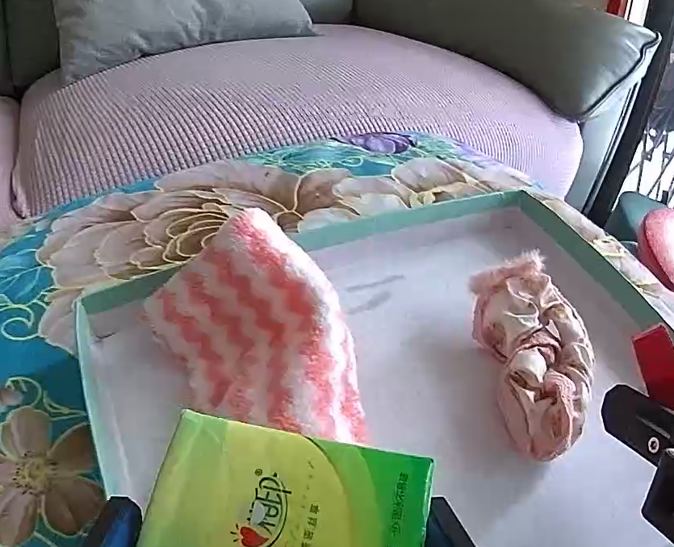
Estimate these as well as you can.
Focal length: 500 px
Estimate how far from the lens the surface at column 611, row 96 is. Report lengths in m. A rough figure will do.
The distance from the camera to the surface at column 611, row 96 comes out to 0.72 m.
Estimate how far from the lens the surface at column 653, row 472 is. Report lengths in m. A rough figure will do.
The distance from the camera to the surface at column 653, row 472 comes out to 0.20 m.
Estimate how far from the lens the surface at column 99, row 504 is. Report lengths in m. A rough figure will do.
The distance from the camera to the surface at column 99, row 504 comes out to 0.17 m.
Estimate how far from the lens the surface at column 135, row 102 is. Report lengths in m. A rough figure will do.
The distance from the camera to the surface at column 135, row 102 comes out to 0.52 m.
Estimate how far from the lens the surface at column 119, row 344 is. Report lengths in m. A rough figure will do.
The distance from the camera to the surface at column 119, row 344 comes out to 0.23 m.
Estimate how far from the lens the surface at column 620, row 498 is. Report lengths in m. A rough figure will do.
The distance from the camera to the surface at column 620, row 498 comes out to 0.19 m.
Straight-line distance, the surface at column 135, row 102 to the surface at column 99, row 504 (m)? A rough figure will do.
The actual distance between the surface at column 135, row 102 and the surface at column 99, row 504 is close to 0.47 m.
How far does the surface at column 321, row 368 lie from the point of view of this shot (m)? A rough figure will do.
The surface at column 321, row 368 has a depth from the camera of 0.19 m.
